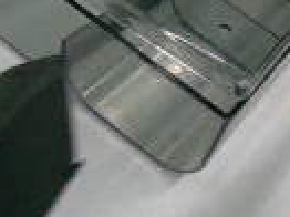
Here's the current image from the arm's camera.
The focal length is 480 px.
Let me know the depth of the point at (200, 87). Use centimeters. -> I'd estimate 14.0 centimeters.
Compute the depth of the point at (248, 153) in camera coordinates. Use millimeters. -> The depth is 185 millimeters.
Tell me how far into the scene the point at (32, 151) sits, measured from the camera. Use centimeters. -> About 8.3 centimeters.
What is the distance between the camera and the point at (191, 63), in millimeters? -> Maybe 141 millimeters.
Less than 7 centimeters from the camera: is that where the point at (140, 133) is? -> no
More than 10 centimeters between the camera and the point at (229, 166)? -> yes
